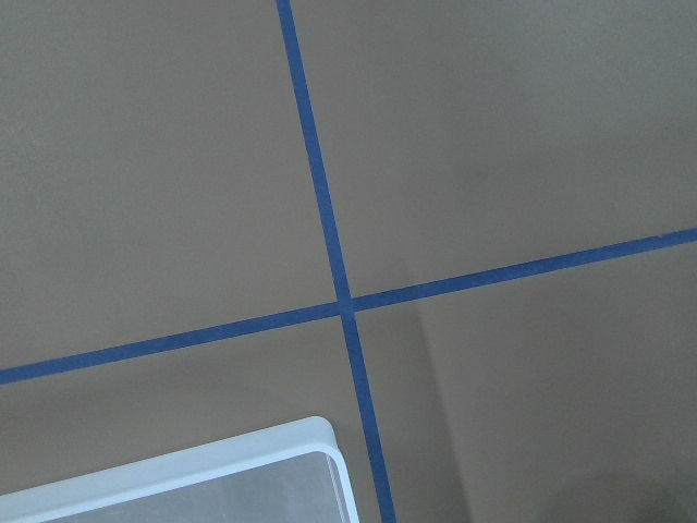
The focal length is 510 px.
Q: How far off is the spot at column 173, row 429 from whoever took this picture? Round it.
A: Approximately 33 cm.
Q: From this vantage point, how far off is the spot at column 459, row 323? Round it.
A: Estimated at 34 cm.
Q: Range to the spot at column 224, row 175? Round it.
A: Around 34 cm.
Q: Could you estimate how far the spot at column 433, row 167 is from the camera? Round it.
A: Estimated at 35 cm.
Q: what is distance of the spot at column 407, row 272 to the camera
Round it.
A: It's about 34 cm away.
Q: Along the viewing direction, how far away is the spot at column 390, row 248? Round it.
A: I'd say 34 cm.
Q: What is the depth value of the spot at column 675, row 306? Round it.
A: It's about 35 cm away.
